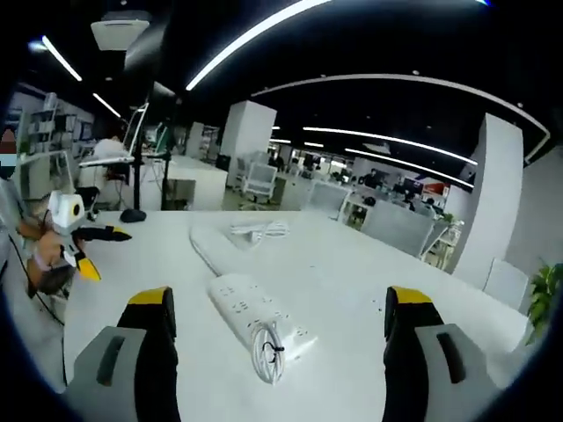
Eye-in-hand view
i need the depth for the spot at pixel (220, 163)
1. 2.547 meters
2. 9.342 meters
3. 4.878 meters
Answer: 3
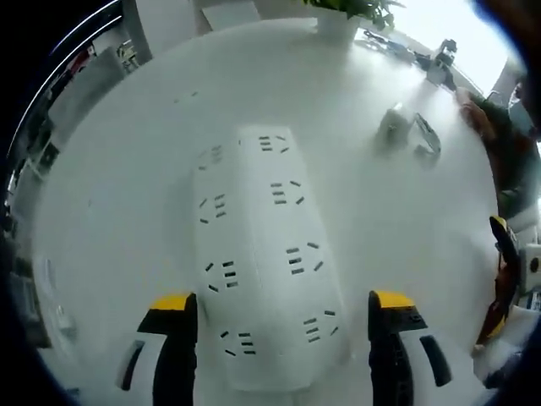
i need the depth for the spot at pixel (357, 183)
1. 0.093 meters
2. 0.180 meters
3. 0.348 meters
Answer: 2
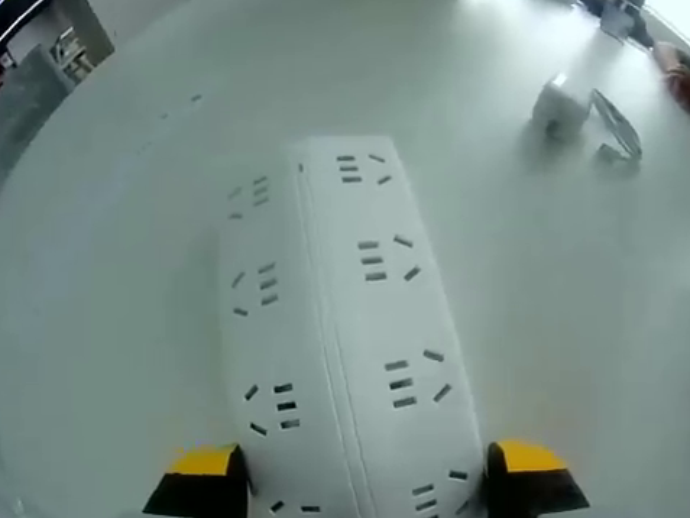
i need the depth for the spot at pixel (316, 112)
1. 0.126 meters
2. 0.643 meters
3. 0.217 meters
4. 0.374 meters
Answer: 3
